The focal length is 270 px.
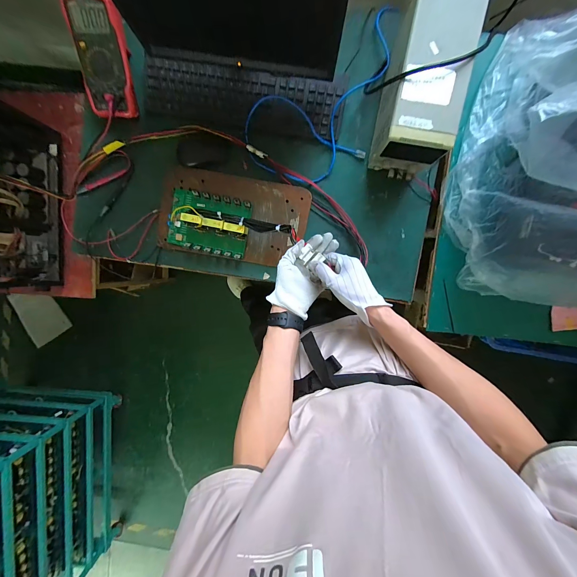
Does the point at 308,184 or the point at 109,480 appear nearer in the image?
the point at 308,184

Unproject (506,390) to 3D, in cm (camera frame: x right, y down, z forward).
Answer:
(127.8, 59.9, 157.4)

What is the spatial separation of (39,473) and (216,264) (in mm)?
1241

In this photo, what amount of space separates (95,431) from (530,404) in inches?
90.13

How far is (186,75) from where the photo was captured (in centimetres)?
58.3

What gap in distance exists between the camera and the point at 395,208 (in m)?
0.61

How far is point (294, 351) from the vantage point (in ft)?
1.45

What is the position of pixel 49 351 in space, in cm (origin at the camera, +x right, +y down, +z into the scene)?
(-131.1, 34.3, 147.3)

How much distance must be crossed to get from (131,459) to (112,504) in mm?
262

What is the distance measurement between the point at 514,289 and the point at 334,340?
33.6cm

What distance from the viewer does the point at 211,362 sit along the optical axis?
151.8 cm

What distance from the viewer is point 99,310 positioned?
1.50 meters

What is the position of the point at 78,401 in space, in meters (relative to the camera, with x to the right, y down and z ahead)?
(-1.024, 0.553, 1.312)

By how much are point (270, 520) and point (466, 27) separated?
0.71 metres

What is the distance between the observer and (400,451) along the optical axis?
267 mm

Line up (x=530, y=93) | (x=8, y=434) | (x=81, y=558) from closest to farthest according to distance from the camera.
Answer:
(x=530, y=93) → (x=8, y=434) → (x=81, y=558)

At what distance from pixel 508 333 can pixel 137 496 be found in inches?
79.21

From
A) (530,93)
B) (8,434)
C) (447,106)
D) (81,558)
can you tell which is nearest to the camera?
(447,106)

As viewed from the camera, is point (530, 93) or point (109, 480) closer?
point (530, 93)

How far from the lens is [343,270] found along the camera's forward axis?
441 millimetres

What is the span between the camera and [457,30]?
42.3cm

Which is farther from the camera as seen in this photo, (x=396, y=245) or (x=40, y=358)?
(x=40, y=358)

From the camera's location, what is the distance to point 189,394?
4.852 feet
